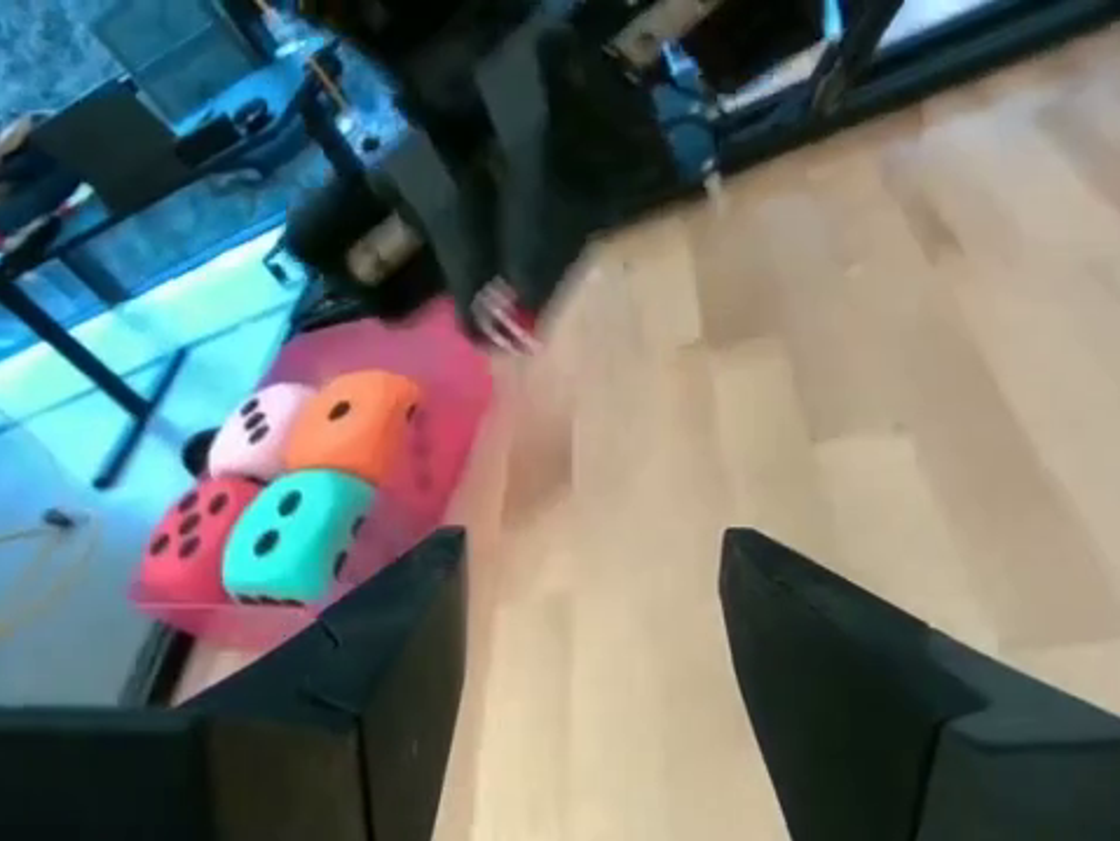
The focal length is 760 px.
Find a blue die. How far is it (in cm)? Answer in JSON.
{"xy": [294, 530], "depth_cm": 42.6}
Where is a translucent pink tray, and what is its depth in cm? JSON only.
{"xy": [420, 350], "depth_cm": 53.3}
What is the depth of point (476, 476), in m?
0.51
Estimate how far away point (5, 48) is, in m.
2.77
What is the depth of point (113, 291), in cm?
357.2
